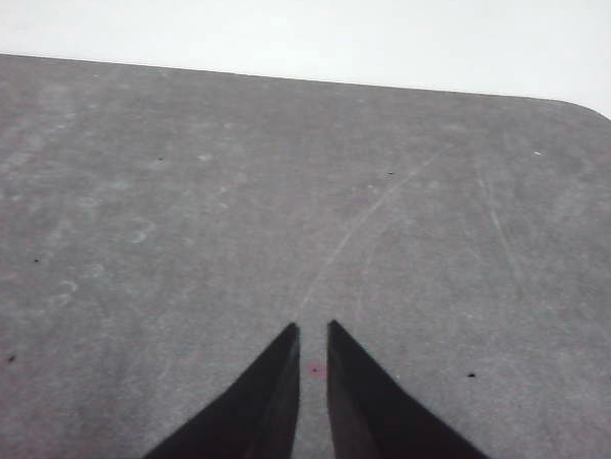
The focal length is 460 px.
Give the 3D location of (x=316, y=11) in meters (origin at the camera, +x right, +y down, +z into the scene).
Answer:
(0.015, -0.290, 0.612)

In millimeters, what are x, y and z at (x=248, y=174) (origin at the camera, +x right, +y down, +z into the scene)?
(-53, -51, 427)

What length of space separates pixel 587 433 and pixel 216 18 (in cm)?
60.4

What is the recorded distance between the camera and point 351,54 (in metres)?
0.646

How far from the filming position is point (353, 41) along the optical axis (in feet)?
2.085

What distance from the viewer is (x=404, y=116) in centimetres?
59.6

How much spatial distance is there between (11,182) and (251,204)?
0.193 m

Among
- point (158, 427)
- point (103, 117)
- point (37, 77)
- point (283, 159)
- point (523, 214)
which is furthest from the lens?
point (37, 77)

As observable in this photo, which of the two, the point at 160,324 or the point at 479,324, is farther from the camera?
the point at 479,324

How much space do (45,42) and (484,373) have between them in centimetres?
67.6

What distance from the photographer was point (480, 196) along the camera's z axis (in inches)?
17.16

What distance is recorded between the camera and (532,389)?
0.845 ft

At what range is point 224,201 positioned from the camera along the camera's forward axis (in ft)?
1.266

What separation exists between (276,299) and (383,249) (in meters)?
0.101

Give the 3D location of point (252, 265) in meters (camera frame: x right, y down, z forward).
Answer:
(-0.037, 0.025, 0.321)

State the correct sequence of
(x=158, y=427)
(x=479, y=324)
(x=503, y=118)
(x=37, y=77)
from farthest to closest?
(x=503, y=118), (x=37, y=77), (x=479, y=324), (x=158, y=427)

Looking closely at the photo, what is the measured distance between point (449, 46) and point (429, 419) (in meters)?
0.659

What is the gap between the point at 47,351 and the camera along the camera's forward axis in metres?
0.246

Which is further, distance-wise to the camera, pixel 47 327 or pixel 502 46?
pixel 502 46

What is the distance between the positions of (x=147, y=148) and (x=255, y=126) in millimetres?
126

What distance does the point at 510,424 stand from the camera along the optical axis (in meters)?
0.237

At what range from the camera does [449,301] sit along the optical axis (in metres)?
0.310

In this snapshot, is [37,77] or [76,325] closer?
[76,325]
